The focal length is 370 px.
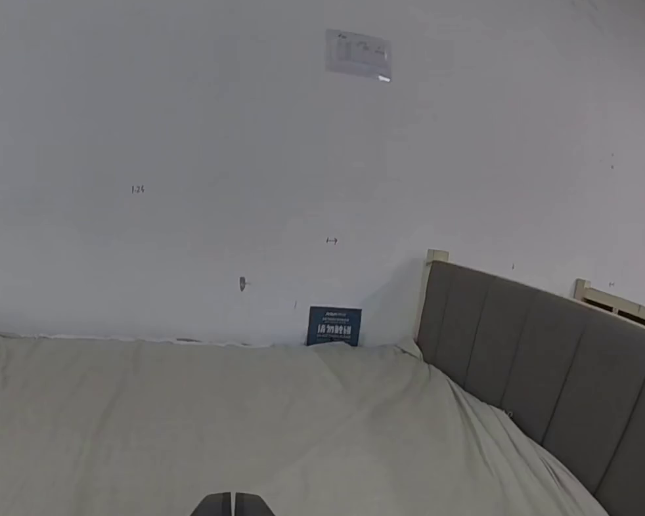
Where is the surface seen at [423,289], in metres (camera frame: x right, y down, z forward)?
(0.331, 0.091, 1.195)

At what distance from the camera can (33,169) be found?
94.7 cm

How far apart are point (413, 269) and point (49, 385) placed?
3.715 feet

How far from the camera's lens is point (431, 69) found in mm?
1227

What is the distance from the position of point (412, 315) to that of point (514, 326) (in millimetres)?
559

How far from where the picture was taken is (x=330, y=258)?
47.42 inches

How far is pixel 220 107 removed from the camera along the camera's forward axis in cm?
107.9

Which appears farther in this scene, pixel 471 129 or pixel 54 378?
pixel 471 129

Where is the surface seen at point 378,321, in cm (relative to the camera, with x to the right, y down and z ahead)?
(19.5, 20.9, 126.1)

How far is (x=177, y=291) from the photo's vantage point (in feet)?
3.60

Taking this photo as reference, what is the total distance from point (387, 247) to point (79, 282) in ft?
3.32

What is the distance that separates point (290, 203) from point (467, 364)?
686 millimetres

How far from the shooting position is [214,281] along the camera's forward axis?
1.12 meters

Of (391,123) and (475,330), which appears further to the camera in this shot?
(391,123)

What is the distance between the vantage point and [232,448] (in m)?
0.53

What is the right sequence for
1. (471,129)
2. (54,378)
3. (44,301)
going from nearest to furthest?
(54,378)
(44,301)
(471,129)

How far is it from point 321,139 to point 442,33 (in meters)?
0.67

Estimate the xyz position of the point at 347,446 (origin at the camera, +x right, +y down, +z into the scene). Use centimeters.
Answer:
(5.3, 31.2, 57.7)

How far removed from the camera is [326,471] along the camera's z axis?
50.4 centimetres

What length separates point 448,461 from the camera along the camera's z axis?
0.55m

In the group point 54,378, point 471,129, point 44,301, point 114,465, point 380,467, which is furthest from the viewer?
point 471,129

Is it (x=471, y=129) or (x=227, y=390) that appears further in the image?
(x=471, y=129)

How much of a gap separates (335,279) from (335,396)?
1.632ft
